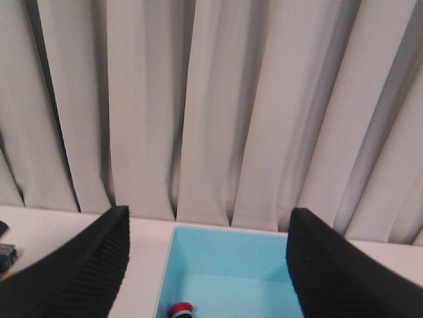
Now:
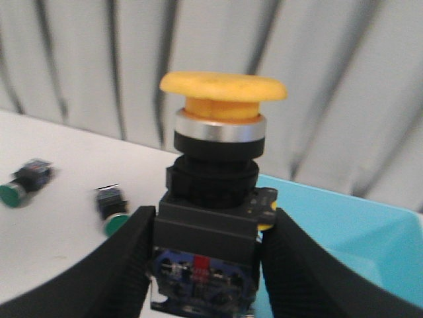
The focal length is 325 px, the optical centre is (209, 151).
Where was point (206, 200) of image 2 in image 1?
moved
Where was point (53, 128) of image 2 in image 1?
[13, 210]
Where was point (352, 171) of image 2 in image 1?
[273, 210]
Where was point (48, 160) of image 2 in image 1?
[11, 243]
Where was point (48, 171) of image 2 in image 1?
[12, 252]
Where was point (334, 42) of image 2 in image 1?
[235, 118]
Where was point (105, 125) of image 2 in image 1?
[61, 201]
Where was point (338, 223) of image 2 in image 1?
[262, 257]
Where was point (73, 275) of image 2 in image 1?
on the gripper
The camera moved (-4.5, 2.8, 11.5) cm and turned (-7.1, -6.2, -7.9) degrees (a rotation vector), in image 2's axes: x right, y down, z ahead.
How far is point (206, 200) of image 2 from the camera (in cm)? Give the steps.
Same point in image 1: it moved, so can't triangulate
Depth ≈ 10.3 cm
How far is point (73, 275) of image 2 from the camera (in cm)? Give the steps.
Same point in image 1: it moves with the camera, so can't triangulate
Depth ≈ 7.5 cm
